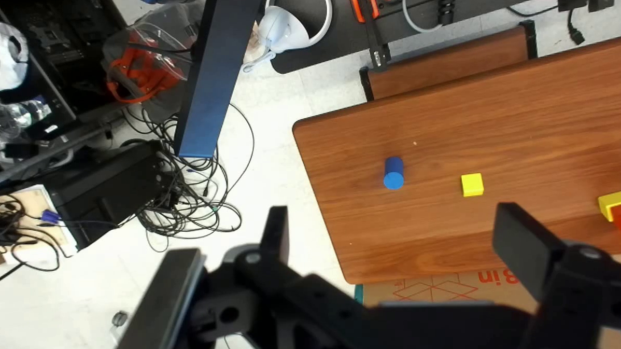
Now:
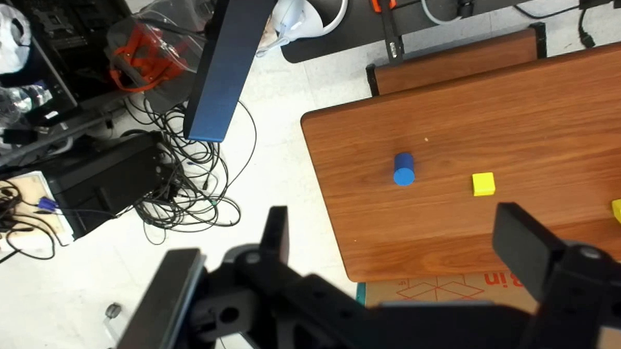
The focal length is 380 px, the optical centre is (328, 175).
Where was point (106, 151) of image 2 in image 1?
[106, 162]
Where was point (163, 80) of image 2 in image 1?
[159, 90]
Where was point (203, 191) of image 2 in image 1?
[203, 197]
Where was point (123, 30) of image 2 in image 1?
[119, 43]
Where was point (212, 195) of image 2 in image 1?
[213, 201]
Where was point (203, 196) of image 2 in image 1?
[204, 202]
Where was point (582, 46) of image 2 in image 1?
[572, 43]
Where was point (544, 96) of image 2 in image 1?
[526, 98]
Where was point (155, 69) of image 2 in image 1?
[151, 80]
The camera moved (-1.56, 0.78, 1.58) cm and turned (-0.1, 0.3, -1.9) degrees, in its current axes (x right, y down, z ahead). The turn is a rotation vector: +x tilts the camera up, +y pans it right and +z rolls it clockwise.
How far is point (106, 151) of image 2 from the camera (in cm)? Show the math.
Match in image 1: (106, 162)
Lens distortion: small
With the camera's turn undone = (106, 162) rotated by (0.1, -0.3, 1.9) degrees = (104, 154)
Parallax in y = 154 - 151 = 3 px, too small to triangulate
Depth by eye: about 139.5 cm
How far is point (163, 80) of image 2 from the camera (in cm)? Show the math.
Match in image 1: (159, 90)
Lens distortion: small
With the camera's turn undone = (159, 90) rotated by (0.1, -0.3, 1.9) degrees = (159, 83)
Parallax in x = 159 - 163 = -4 px, too small to triangulate
Depth by eye: about 124.6 cm
